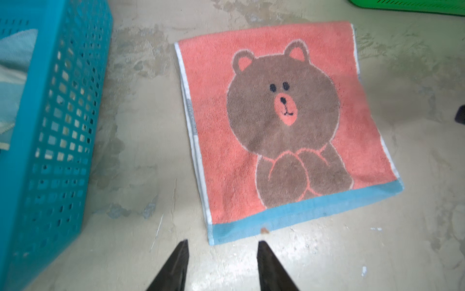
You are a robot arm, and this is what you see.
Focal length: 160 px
(1) If the camera wanted to lean toward the blue basket at (46, 162), which way would it lean, left or right?
A. left
B. right
Solution: A.
(2) Which image direction, right or left, takes a centred tool toward the blue basket at (46, 162)?
A. right
B. left
Solution: B.
